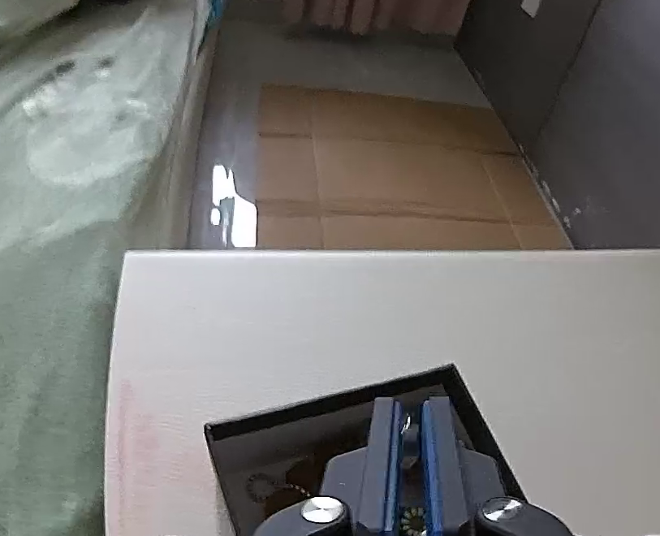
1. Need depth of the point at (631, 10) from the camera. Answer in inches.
Close to 30.6in.
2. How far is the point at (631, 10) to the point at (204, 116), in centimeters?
Roughly 97.7cm.
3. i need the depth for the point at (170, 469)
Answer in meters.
It's 0.203m away.
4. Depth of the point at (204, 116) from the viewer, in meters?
The point at (204, 116) sits about 1.137m away.
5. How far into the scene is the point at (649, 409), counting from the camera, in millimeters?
Looks like 252mm.
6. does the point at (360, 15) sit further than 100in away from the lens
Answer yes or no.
no
